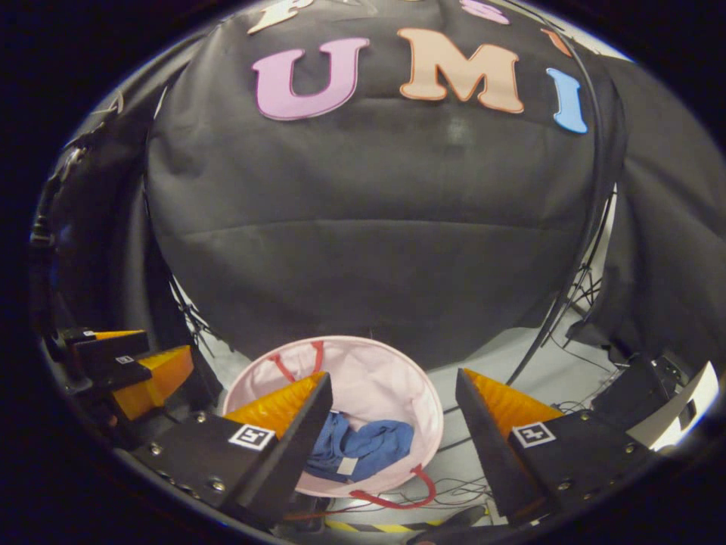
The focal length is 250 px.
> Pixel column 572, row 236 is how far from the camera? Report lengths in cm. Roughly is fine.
61cm.
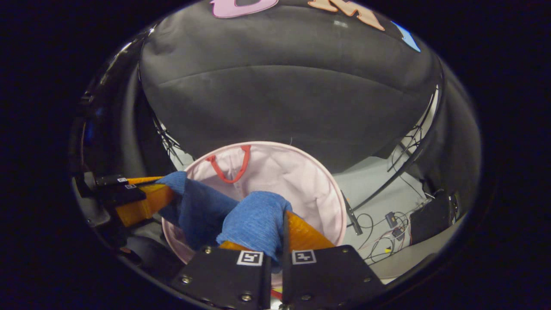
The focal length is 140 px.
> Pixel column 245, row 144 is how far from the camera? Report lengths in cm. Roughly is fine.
36cm.
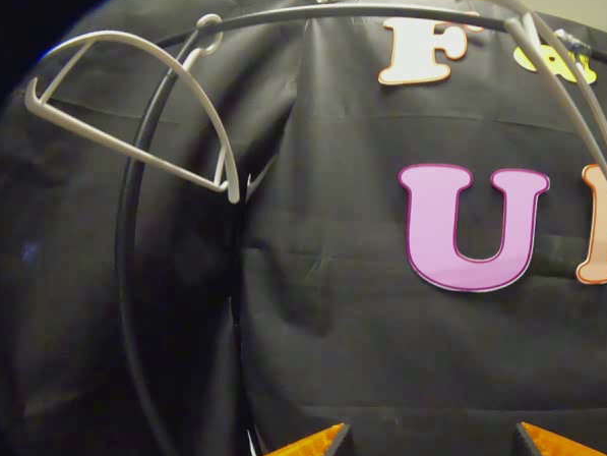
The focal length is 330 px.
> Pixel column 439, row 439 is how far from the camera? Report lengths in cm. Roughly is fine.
49cm.
